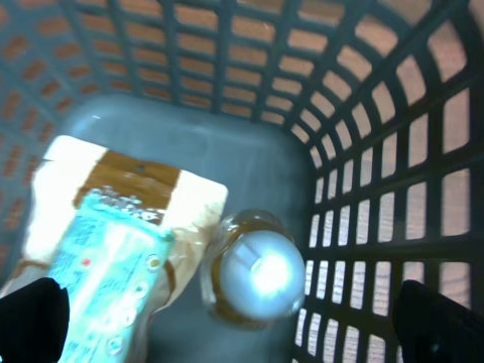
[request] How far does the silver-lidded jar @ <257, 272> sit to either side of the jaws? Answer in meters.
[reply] It's 0.014m to the right.
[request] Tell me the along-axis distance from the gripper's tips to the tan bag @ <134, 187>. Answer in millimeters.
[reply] 170mm in the pointing direction.
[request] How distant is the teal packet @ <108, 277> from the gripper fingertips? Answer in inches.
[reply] About 6.0in from the teal packet @ <108, 277>.
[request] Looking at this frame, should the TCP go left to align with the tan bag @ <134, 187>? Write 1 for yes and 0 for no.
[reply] 1
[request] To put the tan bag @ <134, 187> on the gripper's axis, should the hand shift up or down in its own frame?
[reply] It's down in the gripper's frame.
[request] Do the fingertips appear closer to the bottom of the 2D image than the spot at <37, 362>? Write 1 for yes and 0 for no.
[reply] 0.
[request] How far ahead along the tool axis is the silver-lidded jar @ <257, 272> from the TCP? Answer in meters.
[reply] Approx. 0.020m.
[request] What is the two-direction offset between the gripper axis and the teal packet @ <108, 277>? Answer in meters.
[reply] Move 0.077m to the left and 0.086m down.
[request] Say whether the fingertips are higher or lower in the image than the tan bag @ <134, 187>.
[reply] In the image, the fingertips appear lower than the tan bag @ <134, 187>.
